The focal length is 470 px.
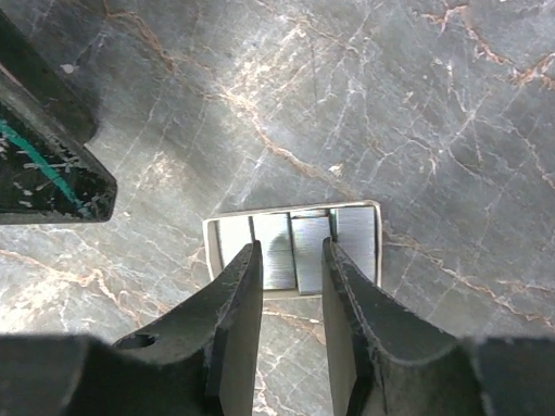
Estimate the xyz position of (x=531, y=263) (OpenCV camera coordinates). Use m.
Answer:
(0.084, 0.018, 0.151)

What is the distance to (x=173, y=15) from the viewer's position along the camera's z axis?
0.534 feet

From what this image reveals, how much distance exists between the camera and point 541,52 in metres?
0.139

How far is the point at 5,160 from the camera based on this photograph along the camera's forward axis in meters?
0.112

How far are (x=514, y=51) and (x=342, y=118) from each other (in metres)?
0.057

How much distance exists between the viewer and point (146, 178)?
177 mm

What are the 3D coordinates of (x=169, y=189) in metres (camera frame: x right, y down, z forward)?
(-0.039, -0.007, 0.175)

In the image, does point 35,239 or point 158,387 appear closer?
point 158,387

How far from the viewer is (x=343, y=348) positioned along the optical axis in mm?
85

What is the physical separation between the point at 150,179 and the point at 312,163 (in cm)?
6.1

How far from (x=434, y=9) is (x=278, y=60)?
0.052 m

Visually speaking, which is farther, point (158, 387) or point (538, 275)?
point (538, 275)

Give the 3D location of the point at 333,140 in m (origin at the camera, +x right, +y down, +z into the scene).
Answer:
(0.019, -0.023, 0.158)

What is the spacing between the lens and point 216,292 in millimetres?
101

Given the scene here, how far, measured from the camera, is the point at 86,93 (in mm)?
176

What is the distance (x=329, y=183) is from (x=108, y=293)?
0.327ft

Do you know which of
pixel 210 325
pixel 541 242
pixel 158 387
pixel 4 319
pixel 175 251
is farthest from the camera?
pixel 4 319

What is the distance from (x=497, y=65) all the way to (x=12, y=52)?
0.154 meters

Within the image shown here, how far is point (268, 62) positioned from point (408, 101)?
0.049 m

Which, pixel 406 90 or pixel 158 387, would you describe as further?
pixel 406 90

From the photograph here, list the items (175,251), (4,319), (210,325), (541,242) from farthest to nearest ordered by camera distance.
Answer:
1. (4,319)
2. (175,251)
3. (541,242)
4. (210,325)

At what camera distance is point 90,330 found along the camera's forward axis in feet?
0.640

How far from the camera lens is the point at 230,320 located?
0.279 feet
